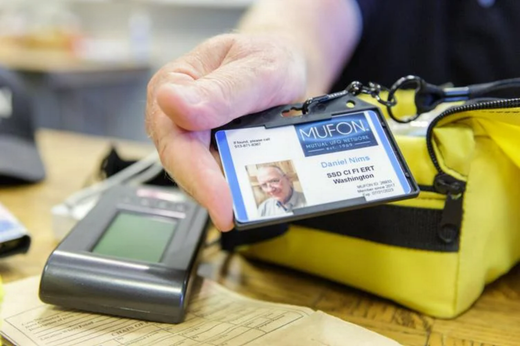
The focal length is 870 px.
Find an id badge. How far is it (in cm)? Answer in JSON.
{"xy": [311, 163], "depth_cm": 41.8}
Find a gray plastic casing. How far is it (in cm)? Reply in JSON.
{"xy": [127, 275], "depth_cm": 43.0}
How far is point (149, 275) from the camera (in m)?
0.430
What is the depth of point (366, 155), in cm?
42.3
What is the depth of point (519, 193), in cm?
47.3
